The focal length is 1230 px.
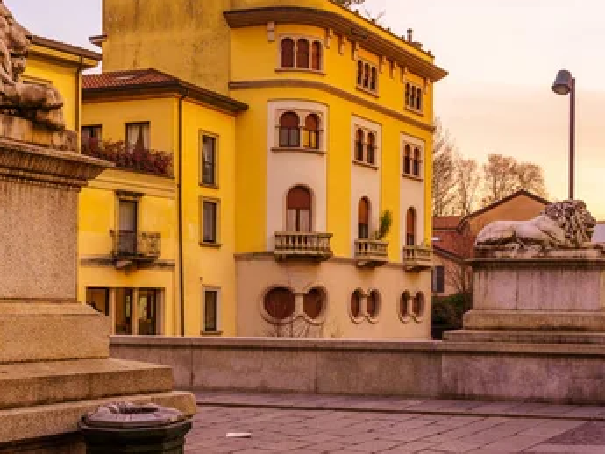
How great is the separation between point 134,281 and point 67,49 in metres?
9.00

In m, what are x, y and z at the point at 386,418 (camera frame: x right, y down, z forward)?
(1.08, 2.46, 15.90)

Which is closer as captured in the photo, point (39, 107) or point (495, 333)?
point (39, 107)

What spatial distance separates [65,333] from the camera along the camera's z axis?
6.39 m

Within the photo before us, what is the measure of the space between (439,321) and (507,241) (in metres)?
52.3

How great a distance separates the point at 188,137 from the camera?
164 ft

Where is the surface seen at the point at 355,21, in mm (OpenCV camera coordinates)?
(2424, -9471, 56674)

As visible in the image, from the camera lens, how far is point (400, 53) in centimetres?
6295

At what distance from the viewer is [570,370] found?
58.0 ft

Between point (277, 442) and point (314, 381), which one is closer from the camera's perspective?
point (277, 442)

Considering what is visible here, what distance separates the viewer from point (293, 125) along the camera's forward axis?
54154 mm

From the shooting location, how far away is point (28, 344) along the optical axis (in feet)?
20.0

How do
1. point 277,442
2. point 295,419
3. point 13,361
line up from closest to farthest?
point 13,361
point 277,442
point 295,419

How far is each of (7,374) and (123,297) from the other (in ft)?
132

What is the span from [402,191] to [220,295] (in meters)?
15.4

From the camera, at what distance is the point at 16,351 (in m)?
6.02

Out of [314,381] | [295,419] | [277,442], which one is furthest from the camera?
[314,381]

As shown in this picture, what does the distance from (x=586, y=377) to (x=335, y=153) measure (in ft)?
128

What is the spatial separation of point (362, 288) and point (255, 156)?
8938 millimetres

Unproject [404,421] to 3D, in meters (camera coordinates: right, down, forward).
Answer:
(1.26, 2.43, 15.41)

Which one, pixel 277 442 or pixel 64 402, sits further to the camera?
pixel 277 442

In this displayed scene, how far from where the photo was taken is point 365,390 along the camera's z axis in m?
18.8

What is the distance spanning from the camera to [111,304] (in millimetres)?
44738
